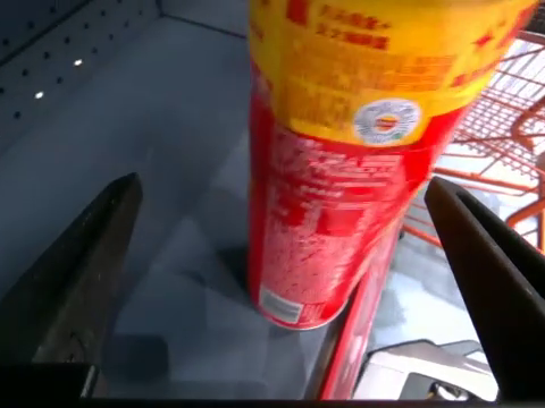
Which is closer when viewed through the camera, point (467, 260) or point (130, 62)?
point (467, 260)

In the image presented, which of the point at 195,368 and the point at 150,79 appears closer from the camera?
the point at 195,368

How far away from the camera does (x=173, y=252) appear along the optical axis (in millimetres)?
246

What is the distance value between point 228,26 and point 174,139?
17.2 centimetres

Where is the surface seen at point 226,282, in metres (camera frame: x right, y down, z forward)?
(-0.030, 0.051, 0.237)

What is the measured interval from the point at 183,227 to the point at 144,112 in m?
0.124

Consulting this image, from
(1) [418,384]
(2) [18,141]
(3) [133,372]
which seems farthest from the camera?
(1) [418,384]

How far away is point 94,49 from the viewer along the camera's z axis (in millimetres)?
341

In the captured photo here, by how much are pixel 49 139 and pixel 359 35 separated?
30.2 centimetres

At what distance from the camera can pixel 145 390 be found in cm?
19.9

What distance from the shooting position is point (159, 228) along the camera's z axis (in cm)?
25.6

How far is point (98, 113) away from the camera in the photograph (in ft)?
1.038

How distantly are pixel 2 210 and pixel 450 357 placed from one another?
92.5 centimetres

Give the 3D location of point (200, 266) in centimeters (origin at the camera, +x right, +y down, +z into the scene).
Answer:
(-4.8, 4.1, 24.2)

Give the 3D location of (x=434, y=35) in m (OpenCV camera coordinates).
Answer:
(0.030, -0.032, 0.071)

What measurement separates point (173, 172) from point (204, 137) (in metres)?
0.043

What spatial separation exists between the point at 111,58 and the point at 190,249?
23.0cm

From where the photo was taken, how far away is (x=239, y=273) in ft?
0.791

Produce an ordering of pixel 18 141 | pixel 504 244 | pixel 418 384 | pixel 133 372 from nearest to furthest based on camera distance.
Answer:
pixel 504 244, pixel 133 372, pixel 18 141, pixel 418 384

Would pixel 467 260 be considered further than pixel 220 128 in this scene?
No

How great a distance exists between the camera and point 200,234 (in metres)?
0.255

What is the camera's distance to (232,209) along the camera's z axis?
269 millimetres

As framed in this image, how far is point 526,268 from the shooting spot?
9.0 centimetres
